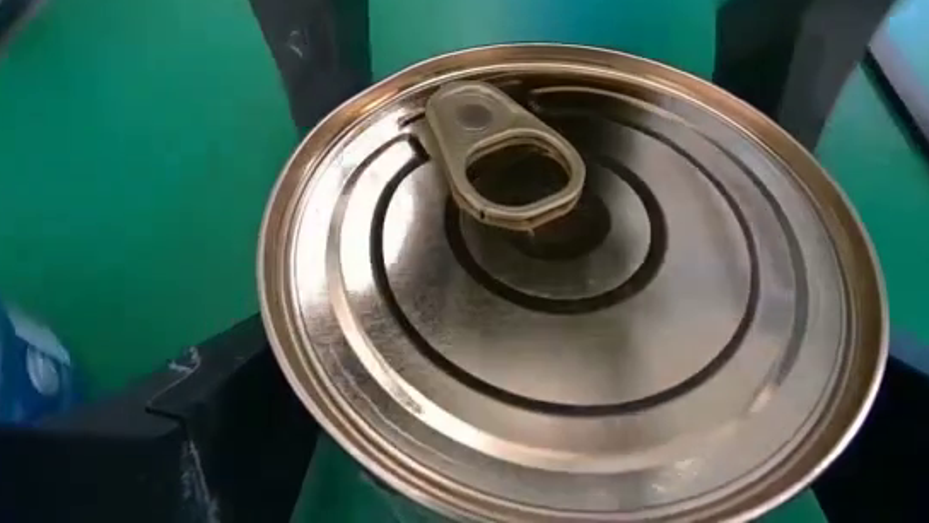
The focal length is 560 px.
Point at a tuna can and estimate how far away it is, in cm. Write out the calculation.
Location: (569, 281)
Edge pixels: (258, 282), (882, 282)
Apparent span = 882 − 258 = 624 px
Physical span ≈ 8.8 cm
Depth = focal length × physical span / apparent span = 560 × 8.8 / 624 = 7.9 cm
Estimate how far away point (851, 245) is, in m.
0.082
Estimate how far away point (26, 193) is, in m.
0.154
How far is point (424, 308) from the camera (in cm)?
7.6
